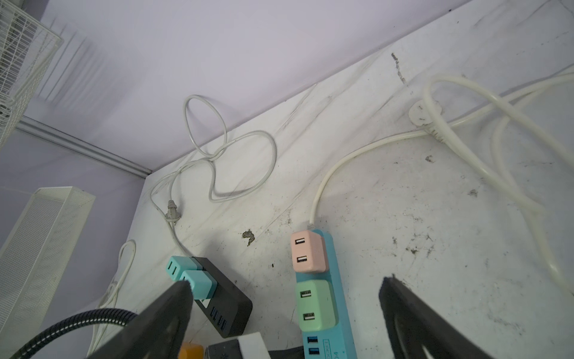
Does the black power strip at (229,307) lie on the left-hand or right-hand side of the gripper?
(1) right (2) left

2

How far does the hand have to reach forward to get level with the black power strip at (229,307)?
(1) 18.5 cm (2) 12.4 cm

2

